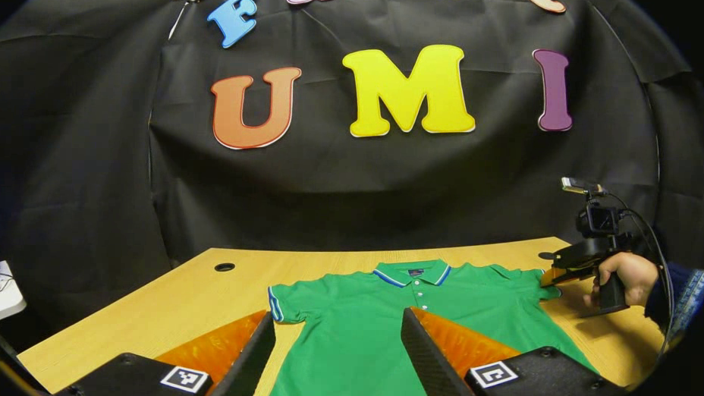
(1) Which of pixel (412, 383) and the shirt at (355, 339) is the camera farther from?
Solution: the shirt at (355, 339)
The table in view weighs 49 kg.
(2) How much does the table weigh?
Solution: 49 kg
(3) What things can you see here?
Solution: Polo shirt, table, grippers, hand, colored letters, black backdrop
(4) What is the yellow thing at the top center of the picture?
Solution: It is a large letter M on the black backdrop.
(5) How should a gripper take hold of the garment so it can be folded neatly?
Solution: Pinch the edge of a sleeve gently and lift it slowly so the fabric doesn't bunch up.
